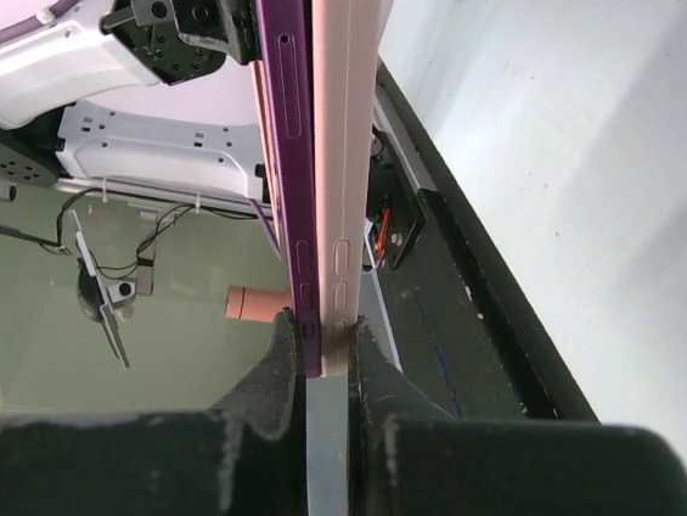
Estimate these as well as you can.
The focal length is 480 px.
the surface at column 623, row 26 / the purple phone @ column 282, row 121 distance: 24.9 cm
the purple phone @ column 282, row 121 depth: 10.1 cm
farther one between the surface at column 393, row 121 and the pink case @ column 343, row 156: The surface at column 393, row 121
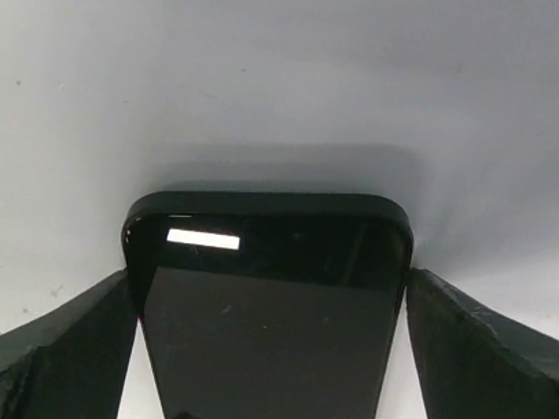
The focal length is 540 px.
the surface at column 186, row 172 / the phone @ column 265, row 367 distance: 6.5 cm
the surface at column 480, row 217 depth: 13.5 cm
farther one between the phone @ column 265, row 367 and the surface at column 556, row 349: The phone @ column 265, row 367
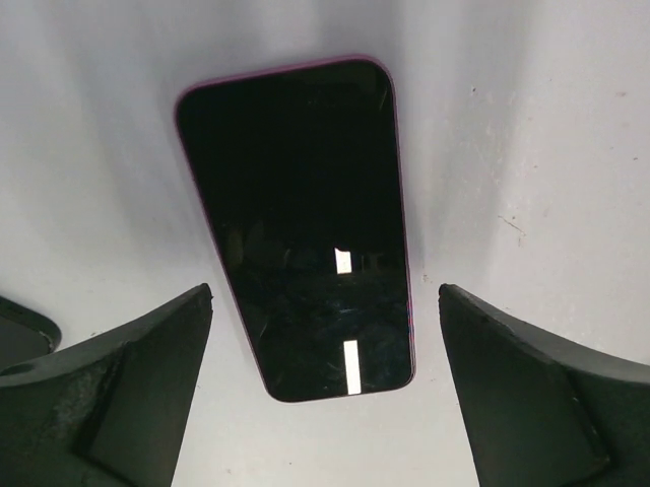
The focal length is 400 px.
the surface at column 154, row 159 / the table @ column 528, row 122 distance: 13.2 cm
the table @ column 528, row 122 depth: 13.6 cm
